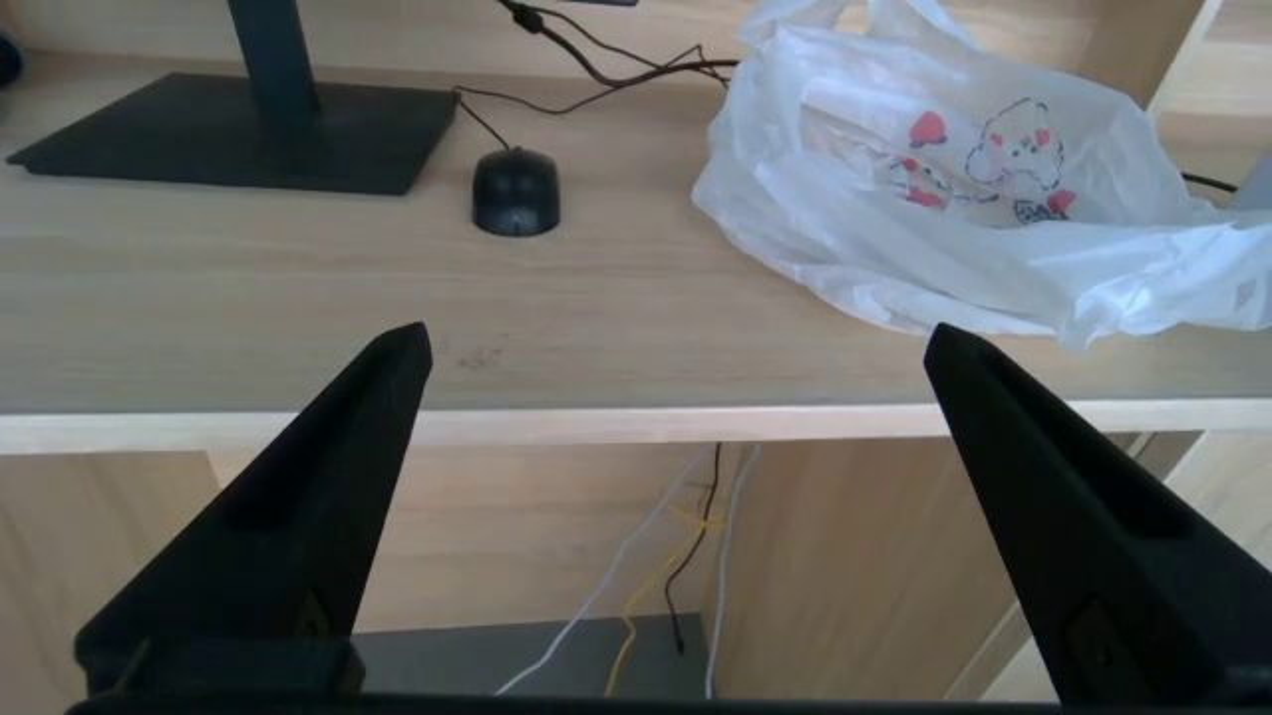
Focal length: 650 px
<question>Which way, right or left, should the bag at pixel <947, 181> be shifted to be centred horizontally in the image?</question>
<answer>left</answer>
<question>Toward which side of the frame must the bag at pixel <947, 181> be moved to get to the mouse? Say left or right.</question>
<answer>left</answer>
<question>Is the mouse over 2.6 centimeters across?</question>
<answer>yes</answer>
